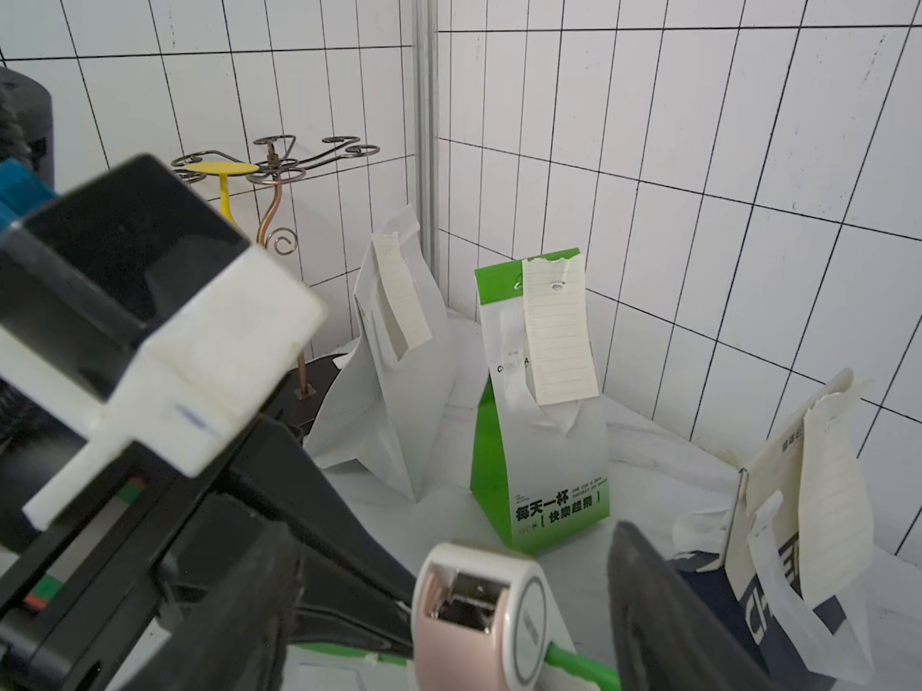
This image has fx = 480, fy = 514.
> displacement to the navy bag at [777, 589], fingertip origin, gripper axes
20.2 cm to the right, then 20.6 cm down, then 12.3 cm forward
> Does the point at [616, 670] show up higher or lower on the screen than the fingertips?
lower
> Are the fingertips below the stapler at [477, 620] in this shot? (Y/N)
N
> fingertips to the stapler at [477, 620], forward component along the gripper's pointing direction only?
1.0 cm
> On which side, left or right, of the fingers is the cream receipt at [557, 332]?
right
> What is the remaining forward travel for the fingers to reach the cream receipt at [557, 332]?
32.9 cm
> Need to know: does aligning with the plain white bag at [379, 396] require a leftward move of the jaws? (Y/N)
Y
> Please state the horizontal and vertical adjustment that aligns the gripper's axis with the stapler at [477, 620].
0.6 cm to the right, then 3.9 cm down
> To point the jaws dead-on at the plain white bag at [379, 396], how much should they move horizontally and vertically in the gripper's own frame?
8.0 cm to the left, then 24.8 cm down
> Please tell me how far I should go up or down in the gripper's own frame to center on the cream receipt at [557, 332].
16.3 cm down
